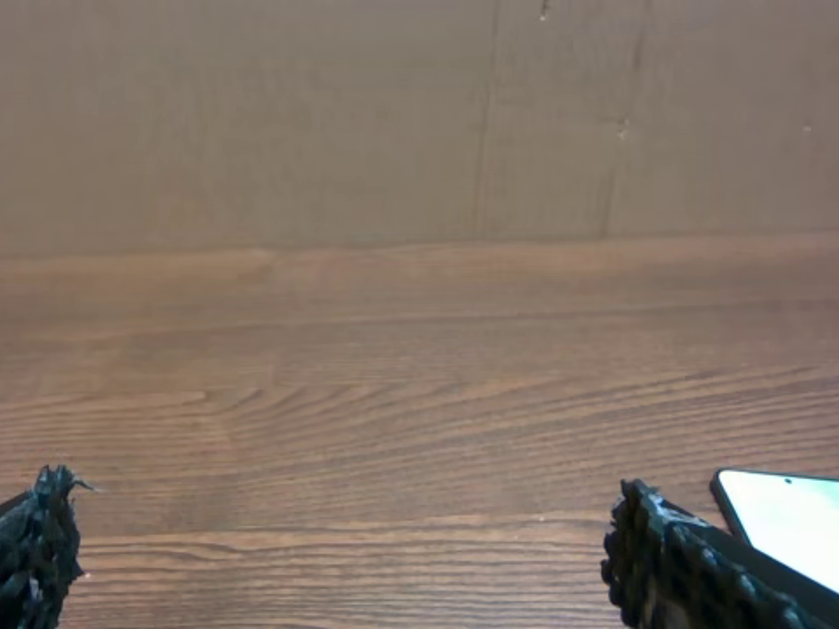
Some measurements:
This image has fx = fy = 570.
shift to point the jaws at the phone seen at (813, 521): 23.6 centimeters to the right, then 14.8 centimeters down
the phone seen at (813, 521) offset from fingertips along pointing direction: 14.1 centimeters
